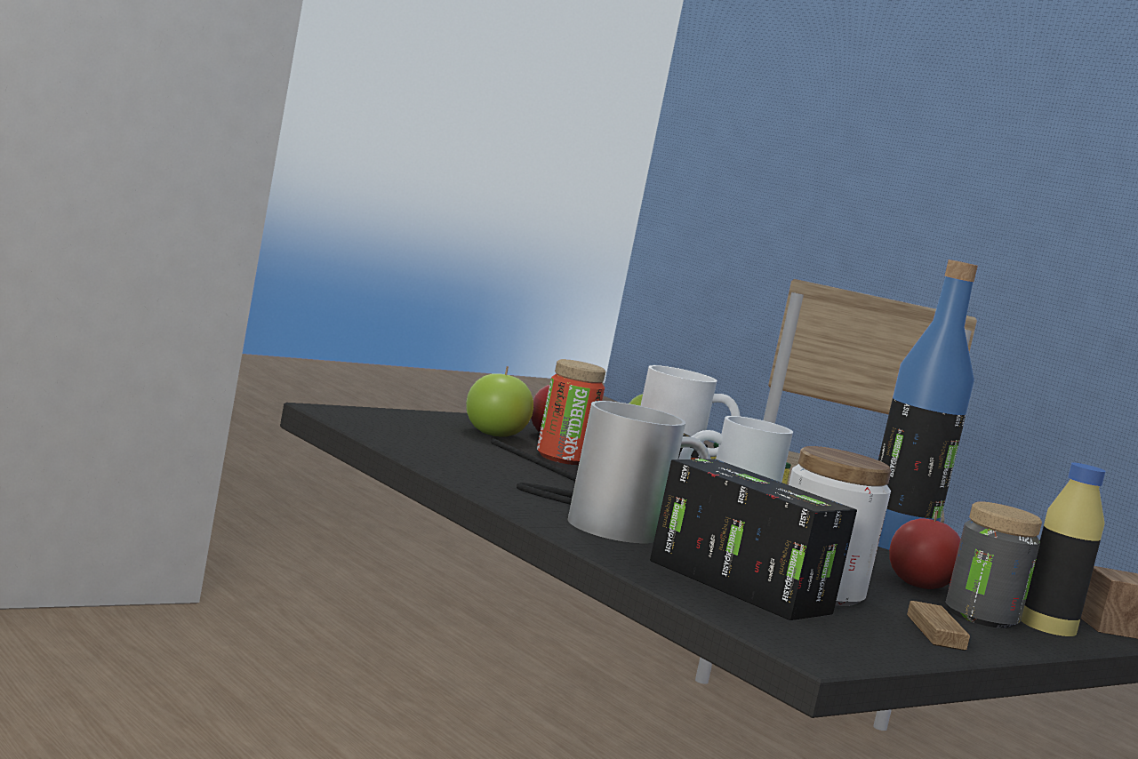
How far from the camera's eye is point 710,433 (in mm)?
1562

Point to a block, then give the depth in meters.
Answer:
(938,626), 1.326 meters

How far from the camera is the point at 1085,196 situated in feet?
16.460

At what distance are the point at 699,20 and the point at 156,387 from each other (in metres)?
4.154

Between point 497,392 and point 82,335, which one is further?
point 82,335

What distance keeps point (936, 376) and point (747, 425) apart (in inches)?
7.93

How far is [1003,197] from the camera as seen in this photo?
528.7 cm

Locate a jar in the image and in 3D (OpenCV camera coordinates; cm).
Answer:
(569,410), at (0.0, 3.3, 174.1)

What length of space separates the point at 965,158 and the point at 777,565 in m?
4.374

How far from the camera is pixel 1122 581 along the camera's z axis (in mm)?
1475

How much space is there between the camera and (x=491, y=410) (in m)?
1.795

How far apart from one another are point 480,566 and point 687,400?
7.217ft

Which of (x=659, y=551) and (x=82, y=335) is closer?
(x=659, y=551)

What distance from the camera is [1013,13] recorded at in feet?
17.448

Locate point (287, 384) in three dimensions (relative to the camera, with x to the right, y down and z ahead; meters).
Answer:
(-1.016, 0.018, 5.818)

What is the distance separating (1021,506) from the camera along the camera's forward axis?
5.119 meters

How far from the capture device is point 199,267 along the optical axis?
3075 millimetres

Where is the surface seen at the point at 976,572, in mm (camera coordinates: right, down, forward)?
(358, 170, 1415)

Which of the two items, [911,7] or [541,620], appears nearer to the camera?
[541,620]
